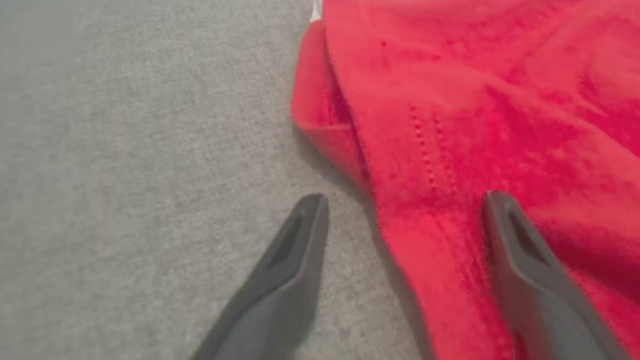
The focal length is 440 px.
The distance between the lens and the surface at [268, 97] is 12.8 centimetres.
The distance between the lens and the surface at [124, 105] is 12.8 centimetres.
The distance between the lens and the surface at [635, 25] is 12.4 centimetres.
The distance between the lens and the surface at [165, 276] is 9.5 centimetres.
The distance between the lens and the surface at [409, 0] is 14.2 centimetres.
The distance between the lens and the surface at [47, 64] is 14.1 centimetres.
